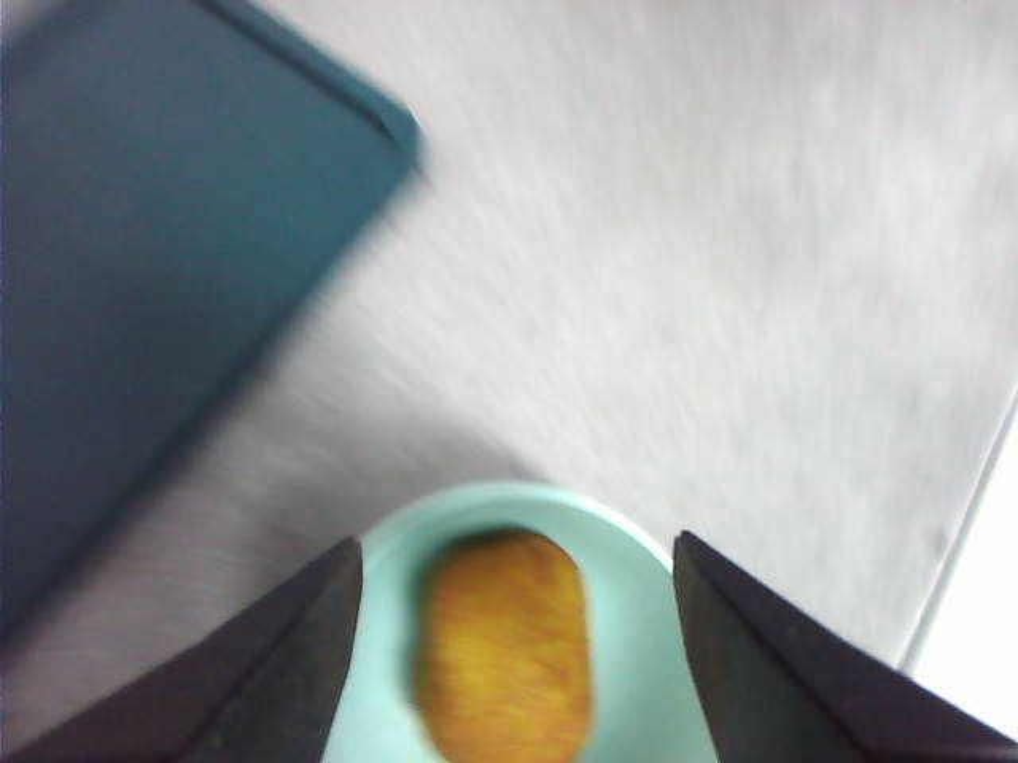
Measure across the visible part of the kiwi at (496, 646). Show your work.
Physical size ≈ 5.1 cm
Opposite edges: (419, 646), (590, 646)
Size in the image = 590 - 419 = 171 px
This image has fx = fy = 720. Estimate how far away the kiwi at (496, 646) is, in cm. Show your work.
Depth = focal length × physical size / size in the image = 720 × 5.1 / 171 = 21.5 cm
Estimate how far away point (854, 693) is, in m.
0.075
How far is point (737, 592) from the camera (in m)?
0.098
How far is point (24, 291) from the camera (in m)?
0.265
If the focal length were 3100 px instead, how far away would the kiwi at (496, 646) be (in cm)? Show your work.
Depth = focal length × physical size / size in the image = 3100 × 5.1 / 171 = 92.5 cm
